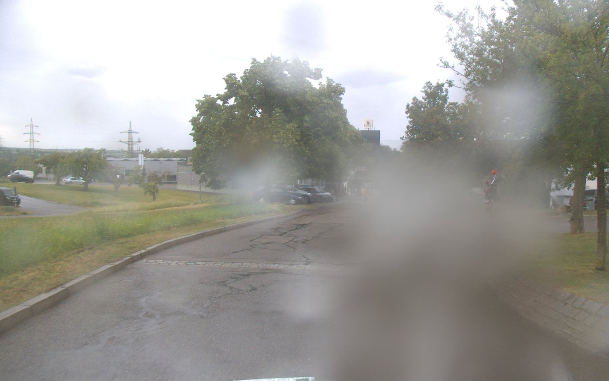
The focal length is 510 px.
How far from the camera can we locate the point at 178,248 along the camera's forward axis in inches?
477

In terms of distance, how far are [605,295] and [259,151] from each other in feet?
78.2

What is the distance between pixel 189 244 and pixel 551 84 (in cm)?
901

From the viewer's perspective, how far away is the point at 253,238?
570 inches

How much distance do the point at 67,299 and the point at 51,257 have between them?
256 cm

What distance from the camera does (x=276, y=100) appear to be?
103 feet

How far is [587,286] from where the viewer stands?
745cm

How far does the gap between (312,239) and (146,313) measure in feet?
28.7

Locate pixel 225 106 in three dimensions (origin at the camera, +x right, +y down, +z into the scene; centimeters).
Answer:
(-523, -475, 3170)

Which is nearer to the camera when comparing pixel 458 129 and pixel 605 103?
pixel 605 103

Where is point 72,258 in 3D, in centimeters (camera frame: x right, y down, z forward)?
(-413, 119, 894)

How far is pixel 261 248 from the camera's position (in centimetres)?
1253

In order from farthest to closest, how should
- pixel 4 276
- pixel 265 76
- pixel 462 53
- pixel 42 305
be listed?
pixel 265 76, pixel 462 53, pixel 4 276, pixel 42 305

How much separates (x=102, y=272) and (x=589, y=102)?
7.79 m

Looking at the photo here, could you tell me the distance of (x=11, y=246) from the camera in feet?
30.0

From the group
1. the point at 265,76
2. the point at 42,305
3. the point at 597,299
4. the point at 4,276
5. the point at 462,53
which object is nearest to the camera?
the point at 42,305

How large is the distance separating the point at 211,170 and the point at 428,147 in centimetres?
1351

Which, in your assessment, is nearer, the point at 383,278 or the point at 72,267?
the point at 72,267

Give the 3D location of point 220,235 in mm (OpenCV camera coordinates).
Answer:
(-2619, 1336, 15084)

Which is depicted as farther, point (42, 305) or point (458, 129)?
point (458, 129)

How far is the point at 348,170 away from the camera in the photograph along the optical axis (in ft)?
228

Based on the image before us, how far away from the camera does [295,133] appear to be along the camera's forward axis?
30.2 meters

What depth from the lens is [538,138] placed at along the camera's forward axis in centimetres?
935
